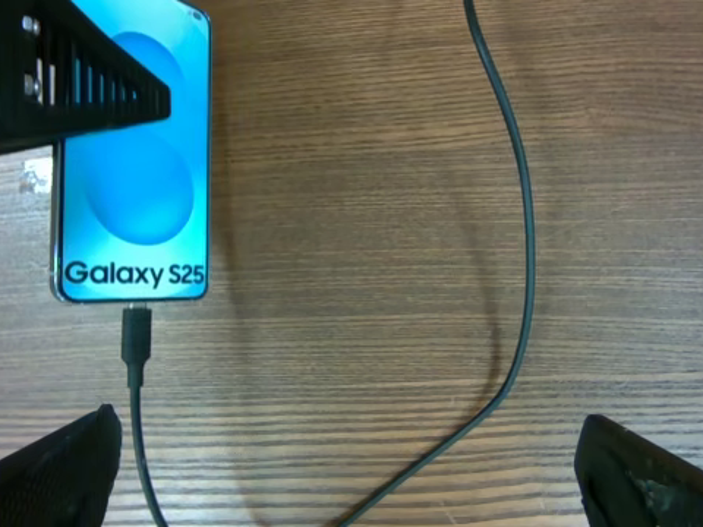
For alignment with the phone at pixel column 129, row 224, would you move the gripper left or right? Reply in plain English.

That's left.

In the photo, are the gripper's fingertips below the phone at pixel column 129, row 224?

Yes.

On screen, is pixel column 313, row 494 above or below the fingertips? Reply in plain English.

In the photo, pixel column 313, row 494 is below the fingertips.

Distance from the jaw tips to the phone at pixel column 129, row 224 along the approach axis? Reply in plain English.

Approx. 11.7 cm.

